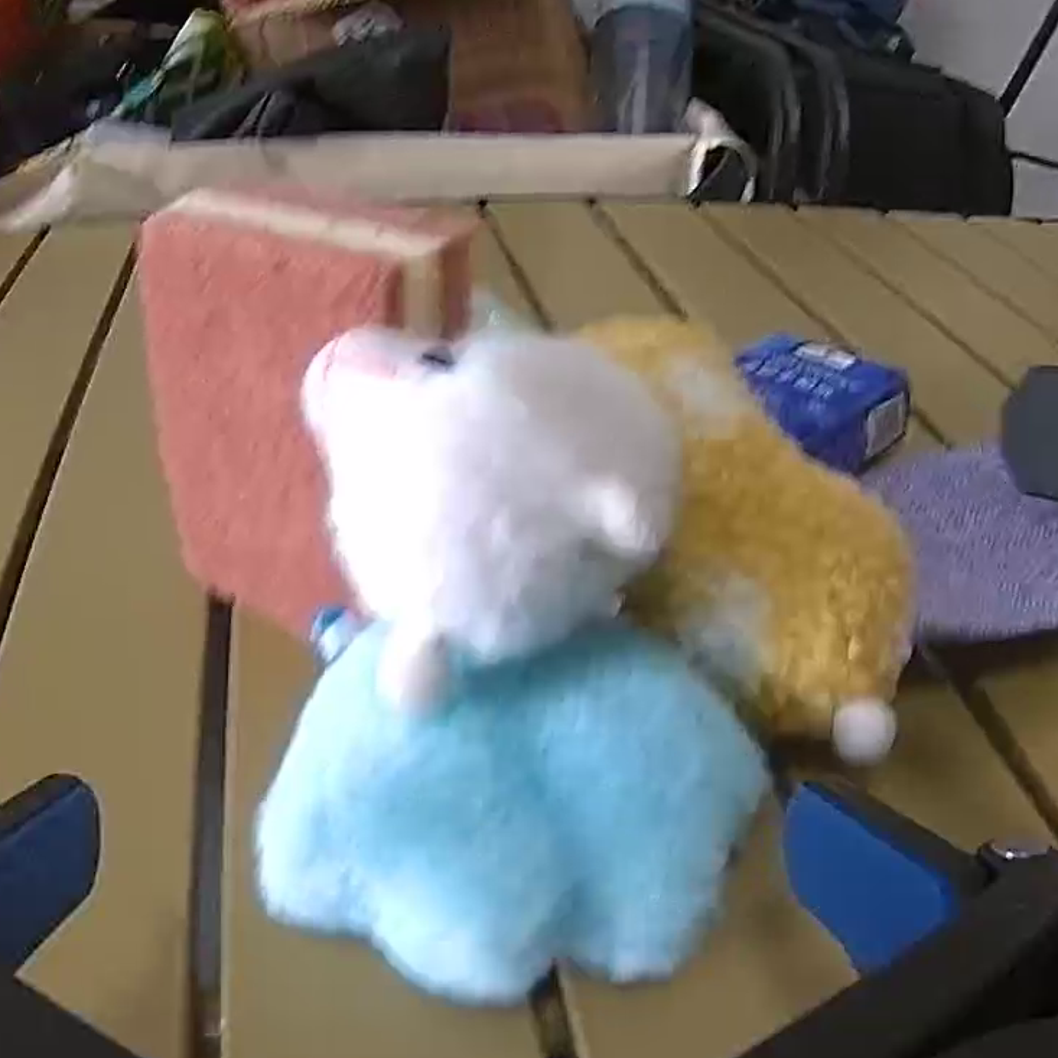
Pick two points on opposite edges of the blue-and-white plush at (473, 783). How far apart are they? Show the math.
Physical span ≈ 7.8 cm
Endpoints: (305, 708), (717, 892)
Span in pixels = √((717 - 305)² + (892 - 708)²) = 451 px
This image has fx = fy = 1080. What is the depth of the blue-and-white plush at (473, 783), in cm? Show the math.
Distance = focal length · physical span / span in pixels = 1080 · 7.8 / 451 = 18.7 cm
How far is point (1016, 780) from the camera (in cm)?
21.4
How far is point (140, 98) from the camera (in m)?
0.64
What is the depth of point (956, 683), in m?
0.24
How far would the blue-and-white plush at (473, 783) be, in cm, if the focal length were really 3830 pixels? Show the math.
Distance = focal length · physical span / span in pixels = 3830 · 7.8 / 451 = 66.2 cm
